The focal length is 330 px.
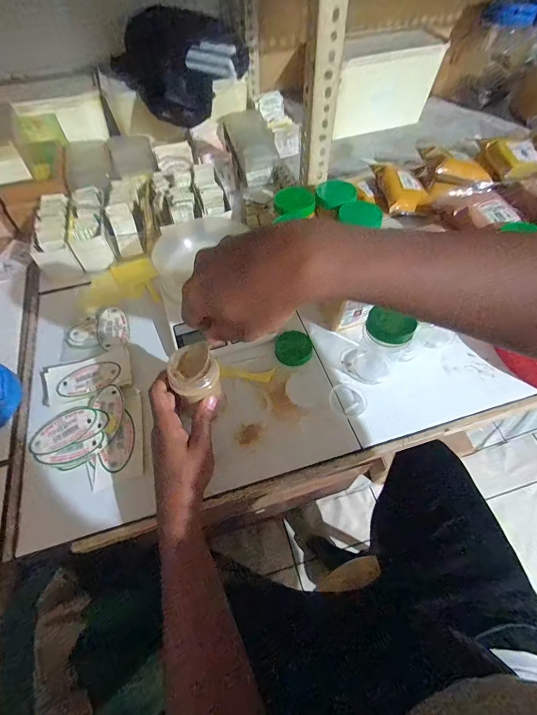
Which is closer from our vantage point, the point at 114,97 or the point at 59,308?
the point at 59,308

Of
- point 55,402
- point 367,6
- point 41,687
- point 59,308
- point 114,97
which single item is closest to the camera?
point 41,687

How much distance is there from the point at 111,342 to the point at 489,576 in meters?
0.664

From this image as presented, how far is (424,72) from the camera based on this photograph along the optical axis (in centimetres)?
80.8

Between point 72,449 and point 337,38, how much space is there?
0.611 meters

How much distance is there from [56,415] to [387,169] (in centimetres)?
68.9

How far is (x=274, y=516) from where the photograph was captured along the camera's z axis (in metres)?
1.050

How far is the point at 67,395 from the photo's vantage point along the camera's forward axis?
445mm

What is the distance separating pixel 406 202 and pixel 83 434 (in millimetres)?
650

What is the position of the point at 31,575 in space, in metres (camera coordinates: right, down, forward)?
(-0.265, 0.243, 0.365)

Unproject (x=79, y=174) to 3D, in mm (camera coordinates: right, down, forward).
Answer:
(-371, -358, 651)

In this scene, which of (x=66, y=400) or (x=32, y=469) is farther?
(x=66, y=400)

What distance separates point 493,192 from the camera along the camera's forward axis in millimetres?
594

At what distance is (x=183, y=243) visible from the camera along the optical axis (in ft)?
1.668

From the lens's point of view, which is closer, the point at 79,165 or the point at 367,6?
the point at 79,165

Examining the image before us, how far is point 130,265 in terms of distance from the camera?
0.585 m

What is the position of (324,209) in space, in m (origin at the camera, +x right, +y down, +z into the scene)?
(0.086, -0.231, 0.527)

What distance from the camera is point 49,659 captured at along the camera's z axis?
0.349 meters

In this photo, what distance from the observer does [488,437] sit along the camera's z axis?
1203 mm

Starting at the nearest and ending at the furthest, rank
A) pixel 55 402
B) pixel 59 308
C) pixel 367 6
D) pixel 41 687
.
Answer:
pixel 41 687
pixel 55 402
pixel 59 308
pixel 367 6

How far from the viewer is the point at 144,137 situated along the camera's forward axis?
69.9 centimetres

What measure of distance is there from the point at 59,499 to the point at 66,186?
0.536 m

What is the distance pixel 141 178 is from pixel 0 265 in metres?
0.293
